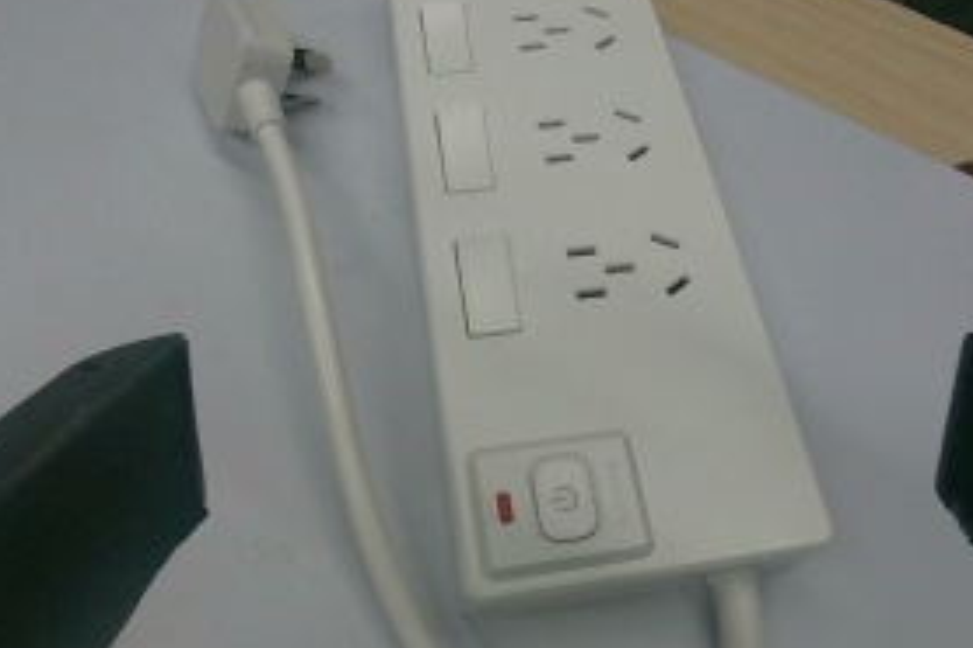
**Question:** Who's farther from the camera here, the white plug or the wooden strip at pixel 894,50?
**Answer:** the wooden strip

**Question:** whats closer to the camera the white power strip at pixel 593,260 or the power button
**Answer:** the power button

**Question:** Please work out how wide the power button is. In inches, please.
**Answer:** 0.5 inches

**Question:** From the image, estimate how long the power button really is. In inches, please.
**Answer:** 0.7 inches

